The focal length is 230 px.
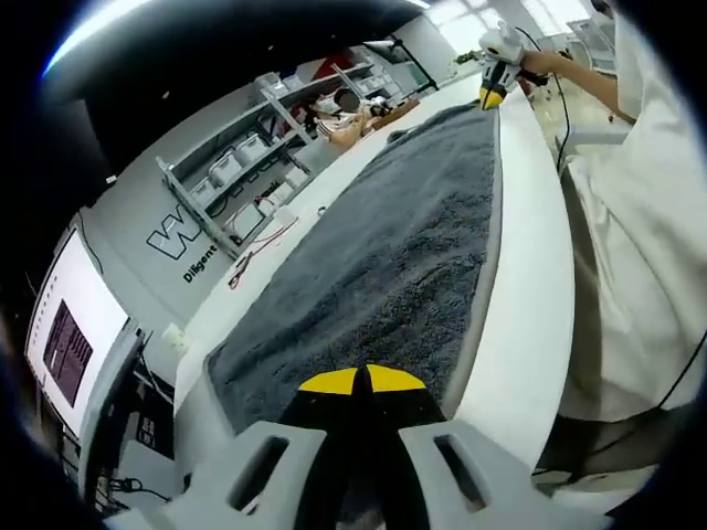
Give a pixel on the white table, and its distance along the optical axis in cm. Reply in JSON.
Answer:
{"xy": [533, 298], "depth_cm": 9.2}

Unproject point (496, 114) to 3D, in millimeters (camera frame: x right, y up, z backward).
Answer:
(244, 265, -294)

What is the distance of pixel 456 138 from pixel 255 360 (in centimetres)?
40.9

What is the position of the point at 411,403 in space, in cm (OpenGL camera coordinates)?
(1.9, -4.9, -7.1)

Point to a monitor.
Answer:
(64, 351)

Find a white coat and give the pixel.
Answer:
(645, 254)

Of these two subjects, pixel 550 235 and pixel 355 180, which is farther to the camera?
pixel 355 180

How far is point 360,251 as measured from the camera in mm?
231

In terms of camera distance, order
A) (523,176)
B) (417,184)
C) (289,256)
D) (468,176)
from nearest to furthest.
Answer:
(523,176) < (468,176) < (417,184) < (289,256)

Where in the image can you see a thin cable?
(253, 252)

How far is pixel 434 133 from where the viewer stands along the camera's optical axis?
409 mm

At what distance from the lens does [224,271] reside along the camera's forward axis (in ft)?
7.896

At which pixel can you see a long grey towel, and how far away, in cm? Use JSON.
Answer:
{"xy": [399, 254], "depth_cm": 18.3}

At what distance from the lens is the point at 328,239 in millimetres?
323

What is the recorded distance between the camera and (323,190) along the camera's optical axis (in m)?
0.736

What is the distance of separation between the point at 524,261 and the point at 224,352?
0.348 m

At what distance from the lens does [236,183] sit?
250.2 cm

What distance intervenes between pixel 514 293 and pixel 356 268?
13.6cm

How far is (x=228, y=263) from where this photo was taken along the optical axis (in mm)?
2436

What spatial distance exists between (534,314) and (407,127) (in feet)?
2.694

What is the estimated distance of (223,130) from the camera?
1.886 metres

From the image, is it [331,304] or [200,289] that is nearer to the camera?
[331,304]
